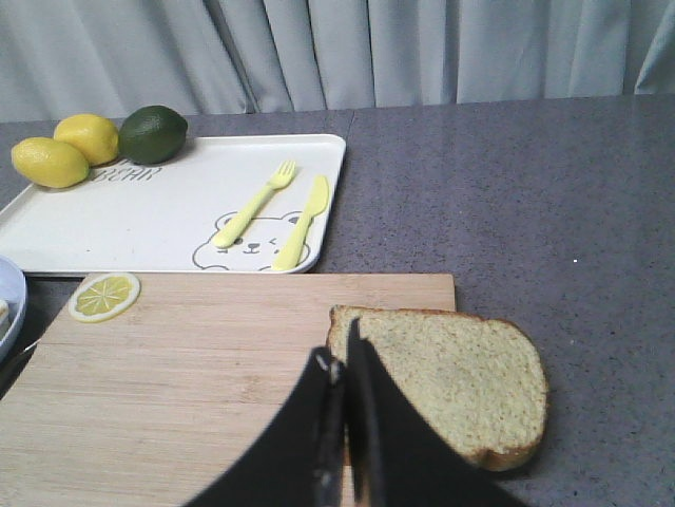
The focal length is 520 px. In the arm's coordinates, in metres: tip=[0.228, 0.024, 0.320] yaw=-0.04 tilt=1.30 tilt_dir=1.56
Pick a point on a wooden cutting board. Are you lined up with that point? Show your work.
Wooden cutting board: at (130, 409)
Spot straight below the gripper: below the picture
Error right in the picture ≈ -0.167 m
Error up in the picture ≈ 0.144 m
Picture right, in the arm's axes = (cos(yaw), sin(yaw)) = (cos(-0.04), sin(-0.04)) = (0.999, -0.040)
Picture up, in the arm's axes = (-sin(yaw), cos(yaw)) = (0.040, 0.999)
Move = error right * picture right + error up * picture up = -0.167 * (0.999, -0.040) + 0.144 * (0.040, 0.999) = (-0.161, 0.151) m
Goal = tip + move = (0.228, 0.024) + (-0.161, 0.151) = (0.067, 0.175) m
Length of the move = sqrt((-0.161)^2 + 0.151^2) = 0.221 m
Lined up (within 0.02 m)? 0.221 >= 0.02, so no
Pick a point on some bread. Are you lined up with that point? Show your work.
Bread: at (469, 372)
Spot straight below the gripper: below the picture
Error right in the picture ≈ 0.060 m
Error up in the picture ≈ 0.143 m
Picture right, in the arm's axes = (cos(yaw), sin(yaw)) = (cos(-0.04), sin(-0.04)) = (0.999, -0.040)
Picture up, in the arm's axes = (-sin(yaw), cos(yaw)) = (0.040, 0.999)
Move = error right * picture right + error up * picture up = 0.060 * (0.999, -0.040) + 0.143 * (0.040, 0.999) = (0.066, 0.140) m
Goal = tip + move = (0.228, 0.024) + (0.066, 0.140) = (0.294, 0.164) m
Length of the move = sqrt(0.066^2 + 0.140^2) = 0.155 m
Lined up (within 0.02 m)? 0.155 >= 0.02, so no
